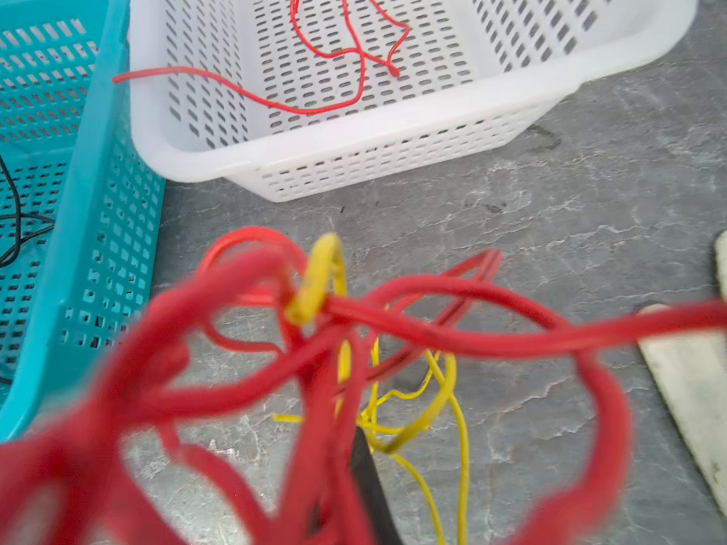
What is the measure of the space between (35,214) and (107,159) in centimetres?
17.8

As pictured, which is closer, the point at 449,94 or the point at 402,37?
the point at 449,94

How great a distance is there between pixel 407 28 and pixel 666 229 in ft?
0.782

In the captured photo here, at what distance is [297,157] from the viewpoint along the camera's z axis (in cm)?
14.0

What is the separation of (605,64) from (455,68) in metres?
0.147

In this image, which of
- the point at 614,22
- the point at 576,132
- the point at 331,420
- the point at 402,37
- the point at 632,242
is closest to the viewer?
the point at 331,420

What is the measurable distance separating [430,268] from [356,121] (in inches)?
4.67

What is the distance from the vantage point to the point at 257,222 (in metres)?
0.248

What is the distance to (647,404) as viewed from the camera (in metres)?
0.205

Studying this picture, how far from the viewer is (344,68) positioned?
27.4cm

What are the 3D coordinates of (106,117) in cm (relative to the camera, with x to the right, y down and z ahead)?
(-13.1, -7.4, 15.2)

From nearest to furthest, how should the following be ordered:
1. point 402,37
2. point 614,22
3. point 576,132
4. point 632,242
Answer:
point 614,22 < point 632,242 < point 576,132 < point 402,37

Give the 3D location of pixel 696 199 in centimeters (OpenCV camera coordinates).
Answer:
(22.0, -4.6, 23.6)

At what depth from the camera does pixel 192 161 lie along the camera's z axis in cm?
14.1

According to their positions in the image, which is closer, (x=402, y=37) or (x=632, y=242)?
(x=632, y=242)

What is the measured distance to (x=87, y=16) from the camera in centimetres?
19.3

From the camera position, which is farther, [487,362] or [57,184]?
[57,184]

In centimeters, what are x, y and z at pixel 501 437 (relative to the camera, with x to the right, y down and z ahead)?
(7.9, 9.0, 20.3)

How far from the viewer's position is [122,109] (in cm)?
16.3

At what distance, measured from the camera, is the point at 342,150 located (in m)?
0.142

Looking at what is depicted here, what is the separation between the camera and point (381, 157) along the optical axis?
202 millimetres

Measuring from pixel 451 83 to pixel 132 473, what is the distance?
1.152 ft

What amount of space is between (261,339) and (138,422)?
15.9 centimetres
